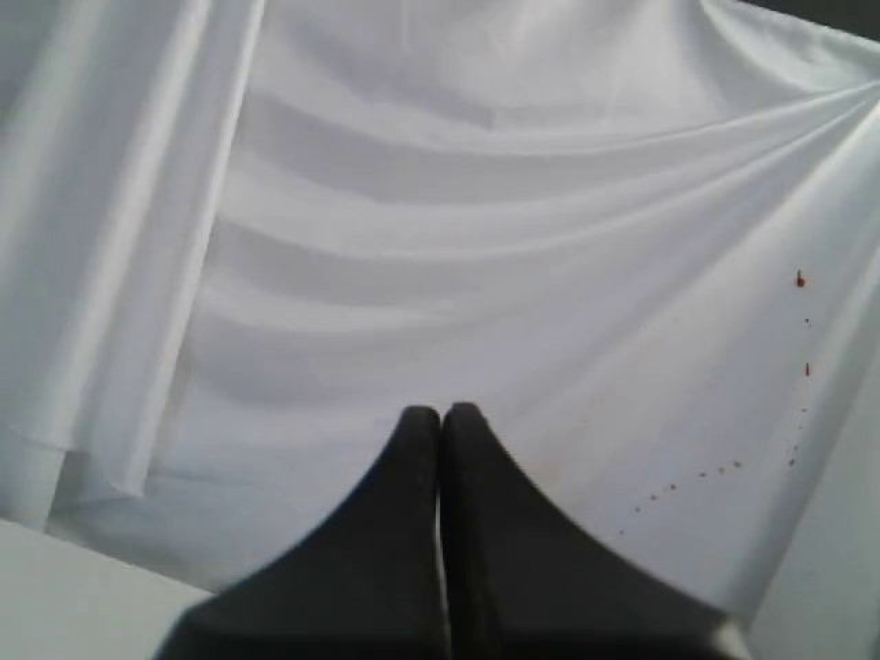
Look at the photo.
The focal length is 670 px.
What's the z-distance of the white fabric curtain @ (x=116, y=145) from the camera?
0.752 metres
